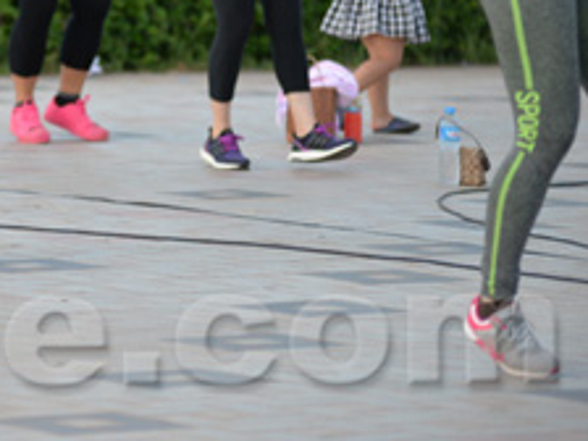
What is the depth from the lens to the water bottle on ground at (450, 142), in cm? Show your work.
Edges: (449, 107), (449, 187)
True size across the line of sight ≈ 33.0 cm
Size in the image = 187 - 107 = 80 px
Focal length ≈ 3670 px
Depth = focal length * true size / size in the image = 3670 * 33.0 / 80 = 1513.9 cm
